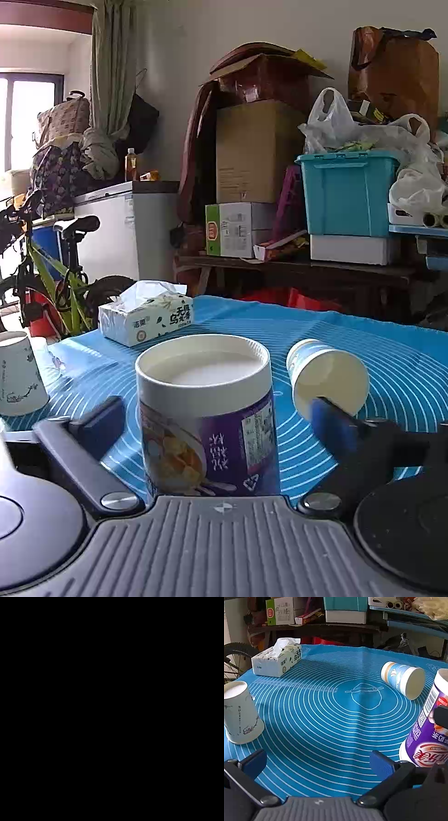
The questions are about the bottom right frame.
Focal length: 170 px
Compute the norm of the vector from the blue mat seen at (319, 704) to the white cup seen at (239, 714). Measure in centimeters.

14.9 centimeters

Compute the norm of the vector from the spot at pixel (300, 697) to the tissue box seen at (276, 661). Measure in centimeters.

12.4 centimeters

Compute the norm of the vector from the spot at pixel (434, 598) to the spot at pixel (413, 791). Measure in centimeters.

104.5 centimeters

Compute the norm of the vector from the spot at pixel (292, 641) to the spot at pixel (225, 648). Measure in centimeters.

49.5 centimeters

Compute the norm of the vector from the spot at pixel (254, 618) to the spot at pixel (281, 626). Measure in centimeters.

32.5 centimeters

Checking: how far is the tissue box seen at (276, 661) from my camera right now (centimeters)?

37.5 centimeters

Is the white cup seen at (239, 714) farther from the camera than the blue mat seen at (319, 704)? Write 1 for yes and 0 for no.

0

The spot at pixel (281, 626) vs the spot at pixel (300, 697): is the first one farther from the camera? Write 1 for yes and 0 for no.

1

